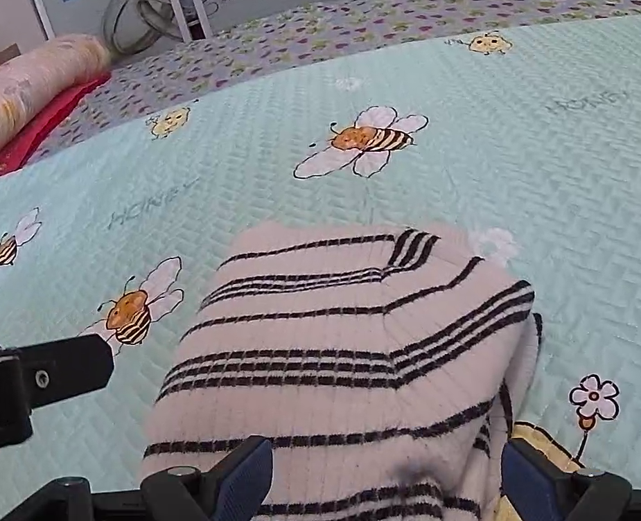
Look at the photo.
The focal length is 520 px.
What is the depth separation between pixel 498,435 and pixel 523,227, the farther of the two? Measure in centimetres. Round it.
Around 15 cm, I think.

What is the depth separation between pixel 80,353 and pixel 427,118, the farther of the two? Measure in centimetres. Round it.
Around 46 cm, I think.

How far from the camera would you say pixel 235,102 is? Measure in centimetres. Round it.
I'd estimate 86 cm.

